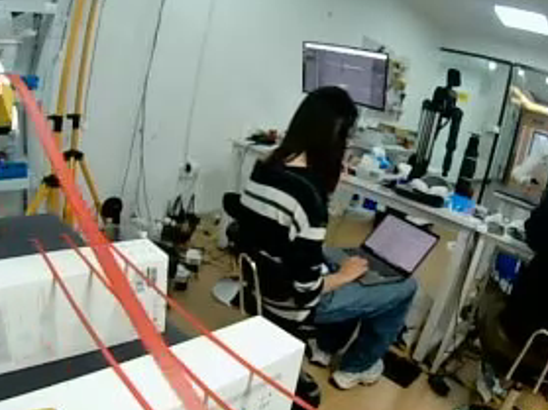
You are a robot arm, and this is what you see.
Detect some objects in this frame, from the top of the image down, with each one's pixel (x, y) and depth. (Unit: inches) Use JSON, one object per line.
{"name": "computer monitor", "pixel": [364, 73], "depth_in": 90.5}
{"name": "laptop", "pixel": [397, 246], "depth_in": 61.3}

